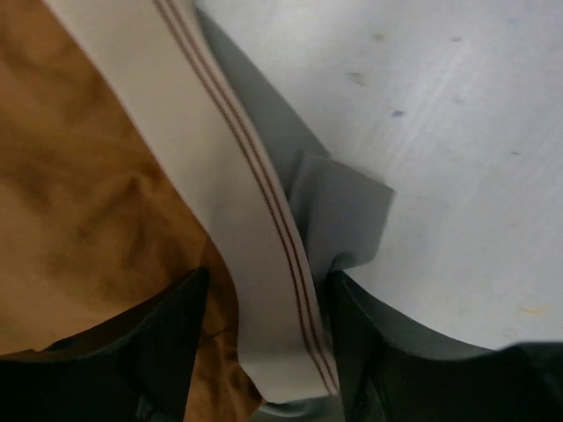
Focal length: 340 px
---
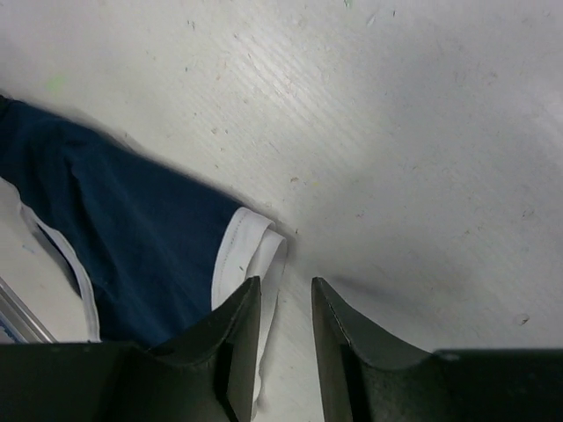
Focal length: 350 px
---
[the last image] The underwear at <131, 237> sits 19.9 centimeters from the camera.
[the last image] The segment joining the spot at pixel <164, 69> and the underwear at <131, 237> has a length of 9.6 centimeters.
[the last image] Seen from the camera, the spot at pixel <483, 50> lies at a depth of 10.3 centimeters.
